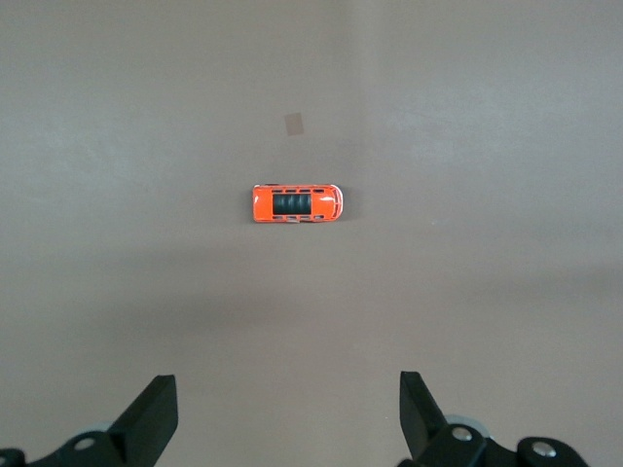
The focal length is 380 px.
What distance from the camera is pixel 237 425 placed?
0.59 m

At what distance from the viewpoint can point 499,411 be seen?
589mm

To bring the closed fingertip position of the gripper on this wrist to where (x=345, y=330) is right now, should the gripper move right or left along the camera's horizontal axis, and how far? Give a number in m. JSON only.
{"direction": "right", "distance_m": 0.056}

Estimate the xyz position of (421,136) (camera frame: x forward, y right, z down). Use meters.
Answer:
(0.523, 0.148, -0.140)

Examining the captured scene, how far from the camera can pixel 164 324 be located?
56.8 centimetres

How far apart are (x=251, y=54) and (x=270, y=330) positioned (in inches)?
15.44

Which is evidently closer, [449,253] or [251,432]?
[449,253]

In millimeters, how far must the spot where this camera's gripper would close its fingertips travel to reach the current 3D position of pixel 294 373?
441

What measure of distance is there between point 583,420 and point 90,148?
0.85m

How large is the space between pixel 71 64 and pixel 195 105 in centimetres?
17.5

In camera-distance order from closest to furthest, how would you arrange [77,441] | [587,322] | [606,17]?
[77,441] < [606,17] < [587,322]

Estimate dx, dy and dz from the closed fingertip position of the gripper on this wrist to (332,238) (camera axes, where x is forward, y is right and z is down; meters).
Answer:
(0.383, 0.036, -0.061)

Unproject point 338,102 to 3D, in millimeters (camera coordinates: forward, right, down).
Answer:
(517, 33, -185)

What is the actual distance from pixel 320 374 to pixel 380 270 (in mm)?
185

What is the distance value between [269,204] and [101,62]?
0.30m

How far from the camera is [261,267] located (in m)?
0.55

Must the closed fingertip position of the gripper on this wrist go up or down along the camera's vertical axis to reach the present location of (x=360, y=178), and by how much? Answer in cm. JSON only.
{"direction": "up", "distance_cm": 14.6}

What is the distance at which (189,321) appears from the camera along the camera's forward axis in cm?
56.8

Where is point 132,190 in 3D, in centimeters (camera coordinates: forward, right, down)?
(53.6, -26.0, -6.8)

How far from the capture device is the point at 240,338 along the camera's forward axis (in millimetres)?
572

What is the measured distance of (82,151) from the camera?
527mm

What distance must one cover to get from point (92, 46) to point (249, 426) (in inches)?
23.60

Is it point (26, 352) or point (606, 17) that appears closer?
point (606, 17)

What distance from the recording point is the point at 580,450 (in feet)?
1.96

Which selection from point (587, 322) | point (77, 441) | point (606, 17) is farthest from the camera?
point (587, 322)

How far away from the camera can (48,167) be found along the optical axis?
1.743 ft

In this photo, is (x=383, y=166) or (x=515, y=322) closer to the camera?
(x=383, y=166)
